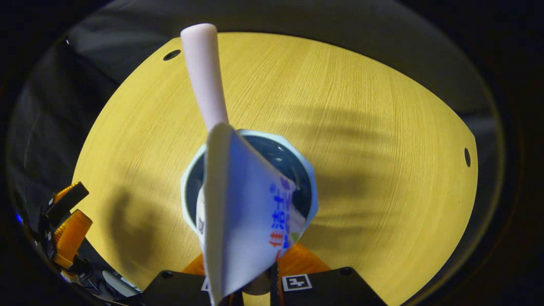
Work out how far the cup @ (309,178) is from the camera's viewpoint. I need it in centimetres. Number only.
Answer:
9.1
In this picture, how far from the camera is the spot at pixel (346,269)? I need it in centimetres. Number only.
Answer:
6.0
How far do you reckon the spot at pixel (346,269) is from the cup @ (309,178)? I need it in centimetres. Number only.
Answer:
6.5
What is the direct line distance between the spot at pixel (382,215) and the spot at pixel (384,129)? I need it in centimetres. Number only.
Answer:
13.4
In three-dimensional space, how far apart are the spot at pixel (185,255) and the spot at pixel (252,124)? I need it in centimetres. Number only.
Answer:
21.8
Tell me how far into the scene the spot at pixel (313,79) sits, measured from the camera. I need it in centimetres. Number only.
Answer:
23.6
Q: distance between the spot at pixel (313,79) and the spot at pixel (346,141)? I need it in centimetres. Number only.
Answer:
12.5
